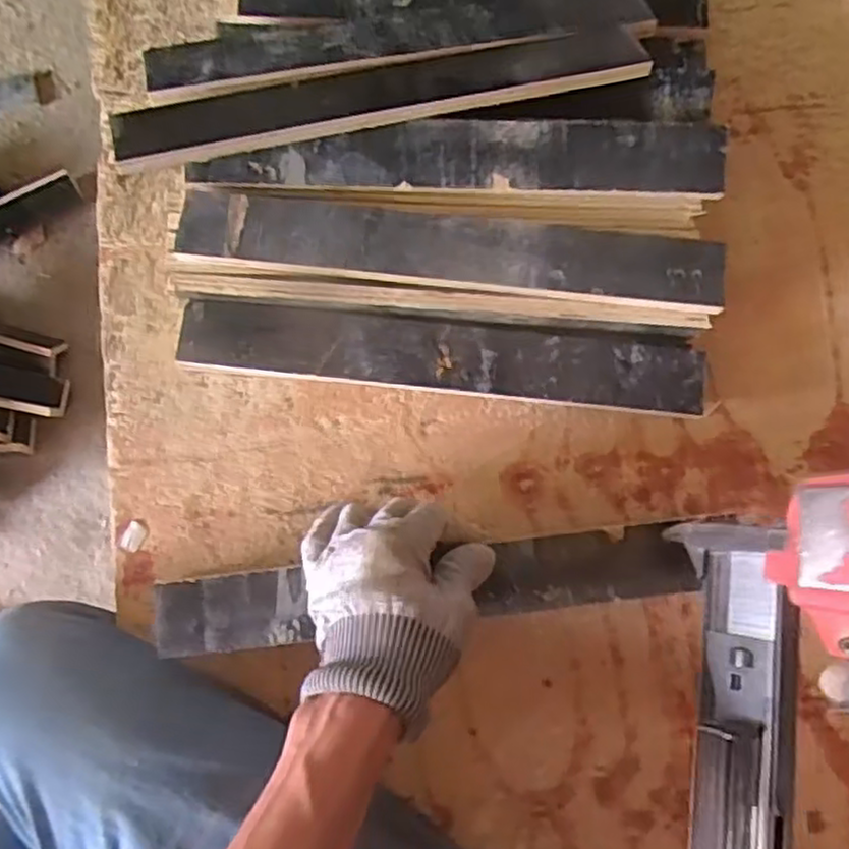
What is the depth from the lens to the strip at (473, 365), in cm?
52.1
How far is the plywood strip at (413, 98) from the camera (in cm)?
50.2
